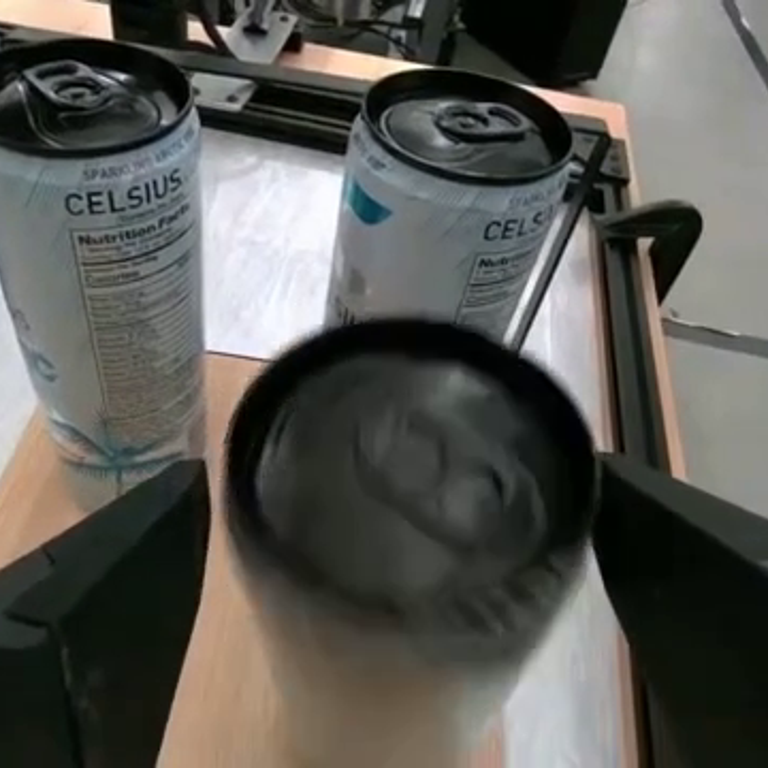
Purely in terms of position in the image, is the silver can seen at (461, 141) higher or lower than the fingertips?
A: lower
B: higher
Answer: B: higher
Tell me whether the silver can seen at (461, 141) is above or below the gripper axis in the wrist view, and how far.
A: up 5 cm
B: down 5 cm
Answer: A: up 5 cm
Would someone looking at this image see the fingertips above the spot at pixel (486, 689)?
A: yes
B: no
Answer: A: yes
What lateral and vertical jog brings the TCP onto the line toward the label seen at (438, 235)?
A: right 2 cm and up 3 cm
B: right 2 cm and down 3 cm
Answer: A: right 2 cm and up 3 cm
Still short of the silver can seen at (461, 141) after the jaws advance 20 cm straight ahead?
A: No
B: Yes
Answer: A: No
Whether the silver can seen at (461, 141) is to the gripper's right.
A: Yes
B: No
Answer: A: Yes
